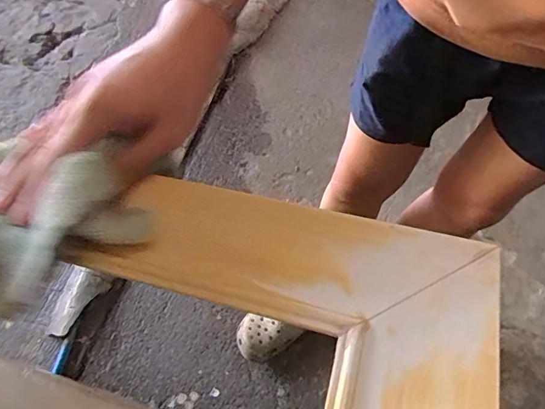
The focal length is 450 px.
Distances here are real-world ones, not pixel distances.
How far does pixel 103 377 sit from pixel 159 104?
892 millimetres

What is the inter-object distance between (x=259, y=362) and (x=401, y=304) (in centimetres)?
80.1

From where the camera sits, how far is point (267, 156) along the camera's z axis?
4.410 feet

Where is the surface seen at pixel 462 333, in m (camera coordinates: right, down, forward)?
(0.099, 0.067, 0.240)

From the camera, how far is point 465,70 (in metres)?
0.496

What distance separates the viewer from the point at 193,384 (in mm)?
976

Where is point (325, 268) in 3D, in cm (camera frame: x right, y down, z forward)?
(3.0, 3.7, 26.4)

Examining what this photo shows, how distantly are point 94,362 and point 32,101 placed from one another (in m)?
0.901

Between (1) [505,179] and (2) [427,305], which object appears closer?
(2) [427,305]

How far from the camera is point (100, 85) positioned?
10.80 inches

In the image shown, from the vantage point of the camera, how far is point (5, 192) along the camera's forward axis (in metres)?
0.283

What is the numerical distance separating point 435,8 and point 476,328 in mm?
343

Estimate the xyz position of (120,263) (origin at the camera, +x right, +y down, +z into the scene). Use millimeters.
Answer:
(-92, 36, 266)

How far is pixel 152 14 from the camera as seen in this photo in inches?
67.56

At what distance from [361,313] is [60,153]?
0.654ft

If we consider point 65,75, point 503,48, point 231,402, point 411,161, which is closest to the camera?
point 503,48

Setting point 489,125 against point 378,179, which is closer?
point 489,125

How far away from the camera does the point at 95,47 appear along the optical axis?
5.334 feet

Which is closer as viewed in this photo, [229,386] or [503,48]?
[503,48]

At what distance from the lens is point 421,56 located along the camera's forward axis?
0.497 metres

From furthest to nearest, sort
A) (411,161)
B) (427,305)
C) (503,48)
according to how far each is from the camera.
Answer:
(411,161) > (503,48) > (427,305)

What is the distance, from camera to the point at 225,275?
0.868 feet

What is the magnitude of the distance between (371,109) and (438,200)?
0.187 m
